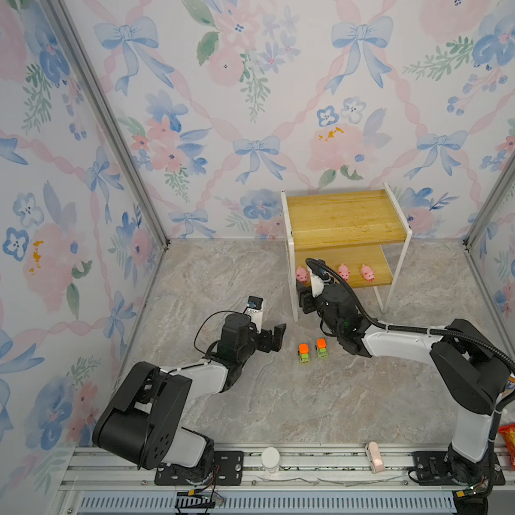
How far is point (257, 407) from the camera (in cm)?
84.8
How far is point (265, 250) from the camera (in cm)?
120.0
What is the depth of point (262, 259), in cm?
117.3
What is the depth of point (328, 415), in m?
0.838
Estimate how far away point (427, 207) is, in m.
1.147
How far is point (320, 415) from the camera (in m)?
0.838
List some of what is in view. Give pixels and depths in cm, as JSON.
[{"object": "pink toy pig", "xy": [367, 273], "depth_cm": 89.4}, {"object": "white frame wooden shelf", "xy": [366, 234], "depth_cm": 78.2}]
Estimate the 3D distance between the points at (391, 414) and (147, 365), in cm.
62.4
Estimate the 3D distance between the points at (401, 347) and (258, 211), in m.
0.752
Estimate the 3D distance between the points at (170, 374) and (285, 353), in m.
0.476
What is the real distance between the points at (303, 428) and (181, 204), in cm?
83.4
